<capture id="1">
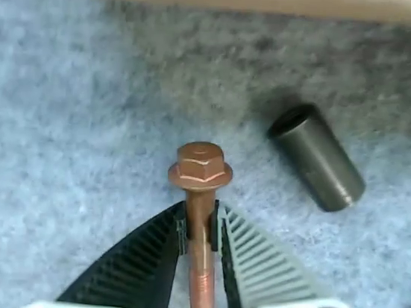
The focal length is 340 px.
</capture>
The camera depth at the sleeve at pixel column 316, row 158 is 4 inches.
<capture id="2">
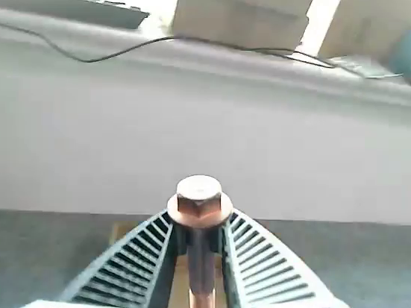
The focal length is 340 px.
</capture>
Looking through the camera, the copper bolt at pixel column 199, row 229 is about 4 inches away.
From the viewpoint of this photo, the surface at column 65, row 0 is 13 inches away.
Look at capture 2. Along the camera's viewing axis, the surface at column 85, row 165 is 18 inches out.
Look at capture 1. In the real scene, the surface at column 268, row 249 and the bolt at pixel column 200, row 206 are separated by 1 inch, point to point.
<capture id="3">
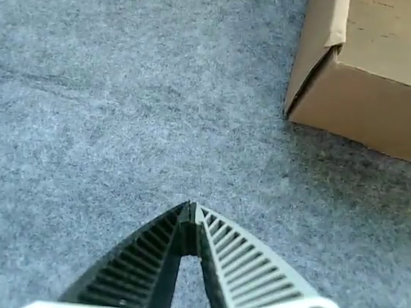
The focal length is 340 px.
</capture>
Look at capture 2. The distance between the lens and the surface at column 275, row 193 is 21 inches.
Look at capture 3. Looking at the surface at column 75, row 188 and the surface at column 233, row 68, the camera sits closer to the surface at column 75, row 188.
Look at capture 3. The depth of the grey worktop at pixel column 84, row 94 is 7 inches.
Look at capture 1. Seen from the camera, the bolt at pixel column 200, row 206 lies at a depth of 4 inches.
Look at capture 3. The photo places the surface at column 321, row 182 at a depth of 7 inches.
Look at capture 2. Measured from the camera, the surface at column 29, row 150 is 17 inches away.
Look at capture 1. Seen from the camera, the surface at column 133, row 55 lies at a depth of 4 inches.
